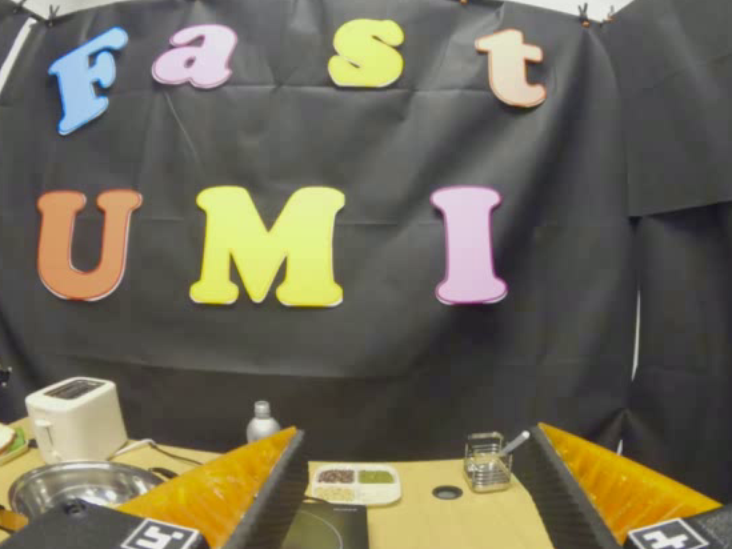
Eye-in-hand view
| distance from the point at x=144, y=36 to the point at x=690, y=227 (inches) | 63 |
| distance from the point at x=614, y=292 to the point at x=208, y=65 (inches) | 50 |
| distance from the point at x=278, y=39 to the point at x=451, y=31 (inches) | 20 |
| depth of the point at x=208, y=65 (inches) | 39 |
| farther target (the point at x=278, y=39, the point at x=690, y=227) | point at x=278, y=39 |
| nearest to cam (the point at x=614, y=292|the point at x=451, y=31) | point at x=614, y=292 |
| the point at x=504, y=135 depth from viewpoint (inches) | 39 |
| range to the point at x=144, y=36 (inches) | 39 |
